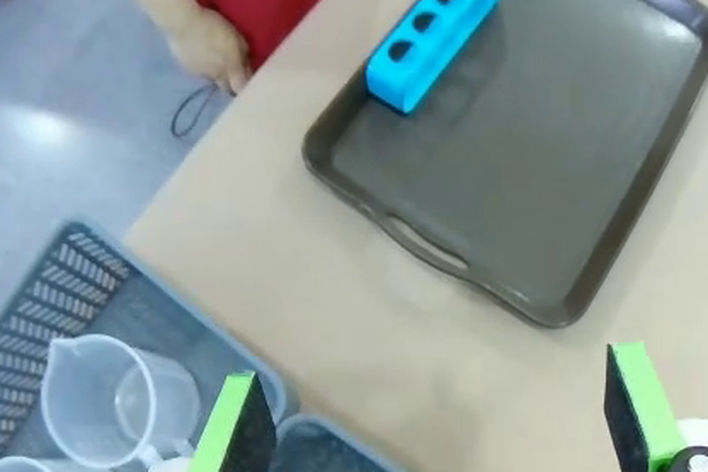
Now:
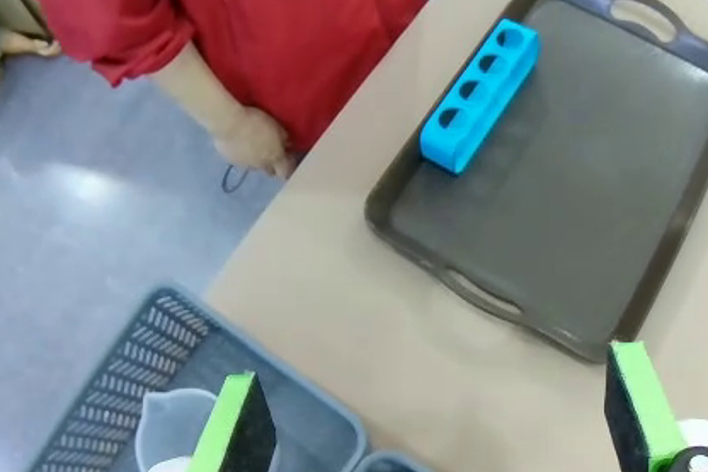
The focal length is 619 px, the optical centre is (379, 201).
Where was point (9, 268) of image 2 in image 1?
out of view
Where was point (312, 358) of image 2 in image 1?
[238, 307]
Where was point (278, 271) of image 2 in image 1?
[206, 211]
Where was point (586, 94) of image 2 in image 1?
[550, 38]
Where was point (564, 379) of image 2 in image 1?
[511, 342]
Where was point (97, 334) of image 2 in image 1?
hidden
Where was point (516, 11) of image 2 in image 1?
out of view
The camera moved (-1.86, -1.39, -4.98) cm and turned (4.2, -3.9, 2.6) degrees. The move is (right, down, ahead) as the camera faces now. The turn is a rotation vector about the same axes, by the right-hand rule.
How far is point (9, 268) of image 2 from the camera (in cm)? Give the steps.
In image 1: out of view, so can't triangulate
Depth ≈ 170.4 cm
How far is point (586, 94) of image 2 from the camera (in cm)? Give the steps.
In image 1: (550, 38)
Lens distortion: too large to triangulate
Depth ≈ 64.6 cm
